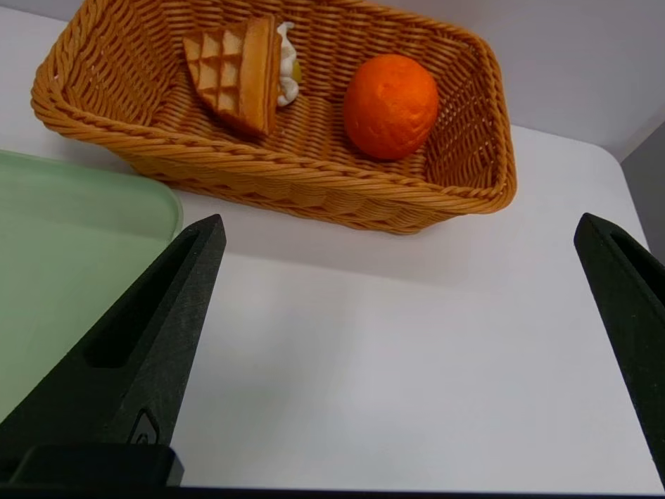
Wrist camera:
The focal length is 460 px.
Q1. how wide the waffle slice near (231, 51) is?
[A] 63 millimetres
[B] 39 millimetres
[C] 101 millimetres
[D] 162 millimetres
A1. A

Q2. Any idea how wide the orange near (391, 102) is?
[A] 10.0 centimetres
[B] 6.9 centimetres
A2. B

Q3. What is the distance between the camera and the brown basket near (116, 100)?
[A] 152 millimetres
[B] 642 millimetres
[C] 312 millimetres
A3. C

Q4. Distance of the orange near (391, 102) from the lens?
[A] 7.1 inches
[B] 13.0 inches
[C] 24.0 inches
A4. B

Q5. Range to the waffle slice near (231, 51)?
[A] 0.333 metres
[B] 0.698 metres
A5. A

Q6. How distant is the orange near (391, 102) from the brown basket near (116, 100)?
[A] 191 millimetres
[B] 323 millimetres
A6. A

